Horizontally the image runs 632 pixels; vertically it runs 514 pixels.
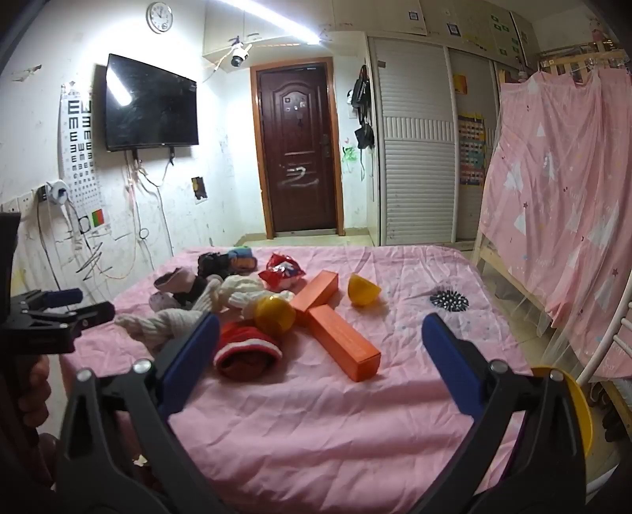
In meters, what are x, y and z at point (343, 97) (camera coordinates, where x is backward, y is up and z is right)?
(-2.199, 1.597, 0.247)

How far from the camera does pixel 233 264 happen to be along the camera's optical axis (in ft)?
1.21

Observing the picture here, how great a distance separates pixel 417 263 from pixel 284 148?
8.264 ft

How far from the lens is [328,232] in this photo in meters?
2.82

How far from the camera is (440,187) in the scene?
1.93m

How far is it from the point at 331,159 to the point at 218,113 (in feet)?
4.39

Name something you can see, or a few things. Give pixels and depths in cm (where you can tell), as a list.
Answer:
- pink curtain [561, 206]
- red sock [247, 350]: 18.5 cm

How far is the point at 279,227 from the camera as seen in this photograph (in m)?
2.85

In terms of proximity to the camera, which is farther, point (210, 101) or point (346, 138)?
point (346, 138)

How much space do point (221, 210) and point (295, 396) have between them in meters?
2.33

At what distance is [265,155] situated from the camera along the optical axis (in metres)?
2.55

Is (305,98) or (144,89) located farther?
(305,98)

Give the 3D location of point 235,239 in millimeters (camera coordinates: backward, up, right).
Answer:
(-2565, 109, -936)

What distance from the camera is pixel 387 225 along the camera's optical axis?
210.5 cm

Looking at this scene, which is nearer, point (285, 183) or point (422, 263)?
point (422, 263)

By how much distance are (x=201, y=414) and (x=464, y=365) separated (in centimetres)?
18.8

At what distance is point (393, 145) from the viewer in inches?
71.96

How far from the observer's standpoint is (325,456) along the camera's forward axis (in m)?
0.11
